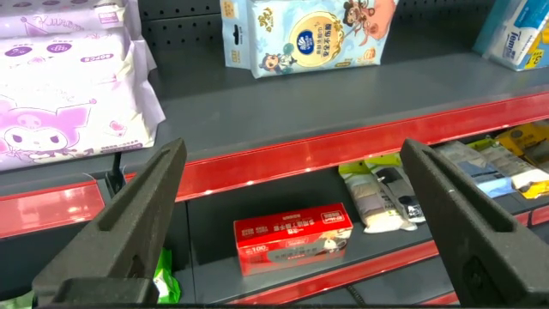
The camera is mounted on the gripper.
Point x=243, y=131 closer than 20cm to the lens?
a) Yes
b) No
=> b)
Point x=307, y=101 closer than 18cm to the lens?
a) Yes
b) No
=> b)
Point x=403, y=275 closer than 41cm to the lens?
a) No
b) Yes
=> a)
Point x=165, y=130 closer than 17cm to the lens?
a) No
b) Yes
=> a)
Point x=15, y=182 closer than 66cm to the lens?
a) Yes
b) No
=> a)
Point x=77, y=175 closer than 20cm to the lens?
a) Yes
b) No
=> b)
